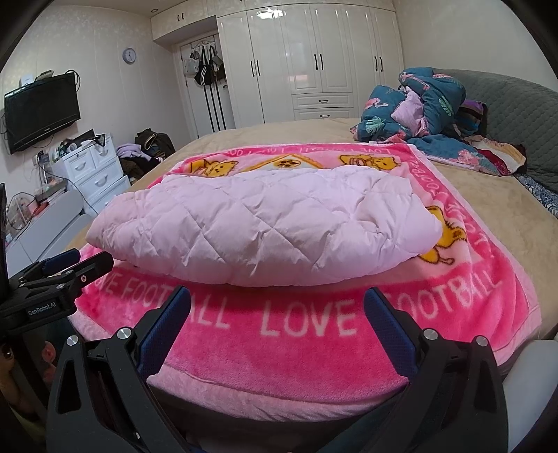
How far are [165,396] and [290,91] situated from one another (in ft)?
9.611

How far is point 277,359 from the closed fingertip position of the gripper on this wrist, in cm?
14.2

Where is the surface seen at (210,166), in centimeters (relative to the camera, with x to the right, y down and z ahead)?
(-26.9, -25.1, 80.8)

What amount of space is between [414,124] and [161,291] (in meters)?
1.210

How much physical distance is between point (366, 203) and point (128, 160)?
199.8 centimetres

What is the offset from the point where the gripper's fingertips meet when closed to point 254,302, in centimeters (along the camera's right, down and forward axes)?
(-3.3, 6.5, 15.1)

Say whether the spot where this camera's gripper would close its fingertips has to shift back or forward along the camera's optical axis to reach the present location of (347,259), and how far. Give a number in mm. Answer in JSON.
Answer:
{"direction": "forward", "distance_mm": 98}

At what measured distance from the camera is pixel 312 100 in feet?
7.793

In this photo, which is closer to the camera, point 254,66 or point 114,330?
point 114,330

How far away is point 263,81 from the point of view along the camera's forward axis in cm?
225.9

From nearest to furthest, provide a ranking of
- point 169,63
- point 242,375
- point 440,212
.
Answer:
1. point 242,375
2. point 440,212
3. point 169,63

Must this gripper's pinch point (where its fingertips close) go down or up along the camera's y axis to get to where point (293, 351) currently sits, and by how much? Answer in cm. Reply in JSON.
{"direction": "down", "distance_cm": 10.5}

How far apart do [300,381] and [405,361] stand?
17.5 centimetres

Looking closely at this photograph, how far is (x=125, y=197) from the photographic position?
0.359 meters

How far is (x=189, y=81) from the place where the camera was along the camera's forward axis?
2708mm

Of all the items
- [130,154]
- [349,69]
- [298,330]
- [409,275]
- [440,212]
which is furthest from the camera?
[349,69]

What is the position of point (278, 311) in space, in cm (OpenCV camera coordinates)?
(0.1, 10.7, 26.5)

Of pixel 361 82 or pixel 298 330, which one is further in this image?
pixel 361 82

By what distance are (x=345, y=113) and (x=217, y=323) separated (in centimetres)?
290.3

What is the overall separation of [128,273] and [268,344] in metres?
0.313

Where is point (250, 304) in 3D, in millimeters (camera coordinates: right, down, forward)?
(-37, 104, 279)

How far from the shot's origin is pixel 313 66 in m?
2.094

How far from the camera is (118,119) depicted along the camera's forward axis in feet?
5.377

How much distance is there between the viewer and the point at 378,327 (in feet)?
0.302

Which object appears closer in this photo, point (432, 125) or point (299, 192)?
point (299, 192)

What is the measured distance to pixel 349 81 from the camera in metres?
2.161

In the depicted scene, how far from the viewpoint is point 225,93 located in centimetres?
285.1
